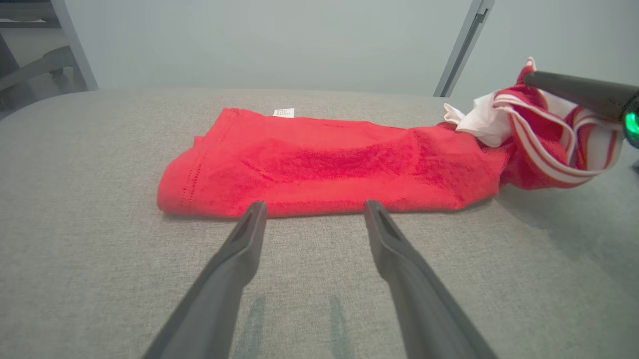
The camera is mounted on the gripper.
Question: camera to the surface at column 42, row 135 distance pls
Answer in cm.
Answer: 24.4

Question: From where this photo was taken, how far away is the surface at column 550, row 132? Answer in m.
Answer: 0.197

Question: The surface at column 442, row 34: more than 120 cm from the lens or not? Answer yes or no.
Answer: no

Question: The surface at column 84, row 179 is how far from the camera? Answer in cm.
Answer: 20.1

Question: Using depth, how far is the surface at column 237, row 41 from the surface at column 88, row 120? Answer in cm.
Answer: 39.7

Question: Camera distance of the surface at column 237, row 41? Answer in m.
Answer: 0.571

